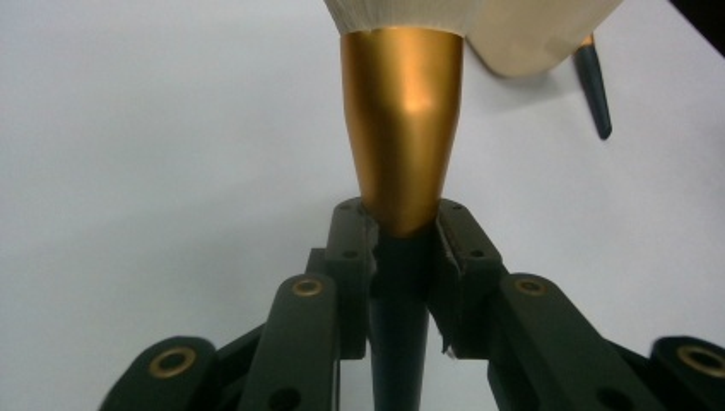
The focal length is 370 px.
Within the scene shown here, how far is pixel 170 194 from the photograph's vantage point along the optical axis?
0.561ft

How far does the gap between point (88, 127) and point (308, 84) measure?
0.114 m

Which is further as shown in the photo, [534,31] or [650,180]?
[650,180]

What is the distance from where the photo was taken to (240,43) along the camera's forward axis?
220 millimetres

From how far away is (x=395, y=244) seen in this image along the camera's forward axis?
0.091 metres

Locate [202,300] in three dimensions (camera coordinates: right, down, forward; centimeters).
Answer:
(-6.8, 4.0, 15.7)

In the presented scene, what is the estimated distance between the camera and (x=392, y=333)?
0.098 m

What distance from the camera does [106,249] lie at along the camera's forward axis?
0.153 meters

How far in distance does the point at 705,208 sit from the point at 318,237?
315 millimetres

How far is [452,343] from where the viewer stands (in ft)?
0.261

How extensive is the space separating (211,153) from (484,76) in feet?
0.668

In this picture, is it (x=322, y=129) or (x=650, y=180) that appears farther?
(x=650, y=180)

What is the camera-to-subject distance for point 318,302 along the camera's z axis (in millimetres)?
66

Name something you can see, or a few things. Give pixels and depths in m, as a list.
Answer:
- gold ferrule (402, 129): 0.080 m

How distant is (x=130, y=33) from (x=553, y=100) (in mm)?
290

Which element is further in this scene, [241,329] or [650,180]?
[650,180]

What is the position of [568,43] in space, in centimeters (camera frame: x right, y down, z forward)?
(15.5, -12.2, 27.8)

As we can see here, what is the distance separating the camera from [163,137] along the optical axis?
181 mm
